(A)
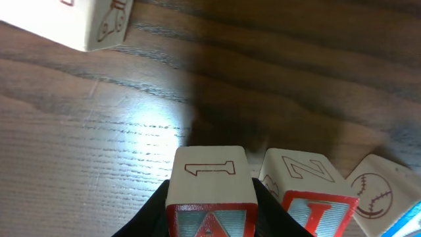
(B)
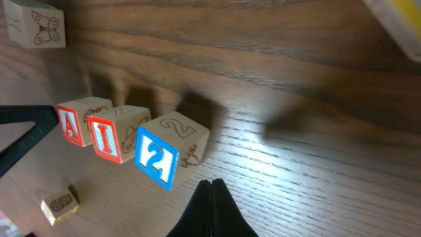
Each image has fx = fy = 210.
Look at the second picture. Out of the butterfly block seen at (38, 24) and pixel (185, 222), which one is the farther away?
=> butterfly block seen at (38, 24)
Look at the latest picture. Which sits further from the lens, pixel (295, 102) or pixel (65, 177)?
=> pixel (65, 177)
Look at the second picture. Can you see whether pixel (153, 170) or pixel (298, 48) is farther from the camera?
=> pixel (153, 170)
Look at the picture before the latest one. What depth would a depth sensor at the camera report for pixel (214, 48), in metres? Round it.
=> 0.09
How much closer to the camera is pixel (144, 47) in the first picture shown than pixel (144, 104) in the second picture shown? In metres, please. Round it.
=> 0.06
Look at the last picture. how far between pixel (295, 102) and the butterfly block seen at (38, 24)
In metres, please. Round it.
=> 0.19
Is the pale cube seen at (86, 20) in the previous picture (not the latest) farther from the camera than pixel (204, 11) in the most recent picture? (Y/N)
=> N
